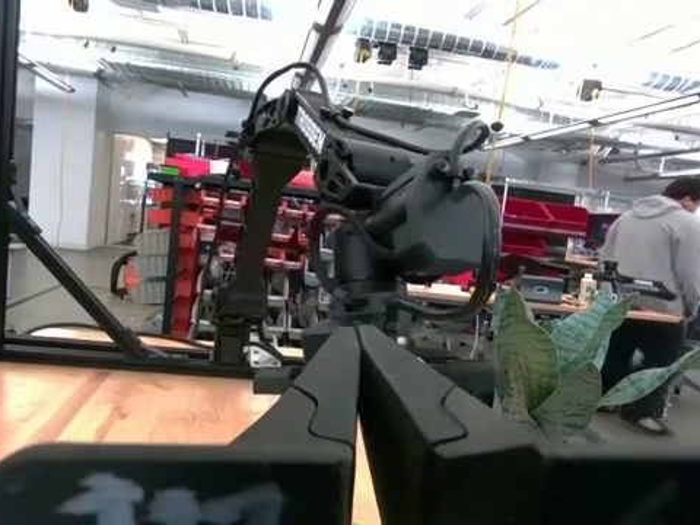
> Please estimate how far pixel (x=684, y=67) lies from pixel (x=511, y=245). Measure in meters. No need to be exact.
2.1 m
> I need to know: is pixel (x=569, y=158) nearer the camera than pixel (x=356, y=320) is? Answer yes or no.
No
> What's the depth to pixel (x=347, y=70)? Measure in meters. No need to be exact.
4.3 m
> camera-to-pixel (x=152, y=99) minus camera-to-pixel (x=511, y=245)? Measure in meters. No need to be exact.
0.7 m
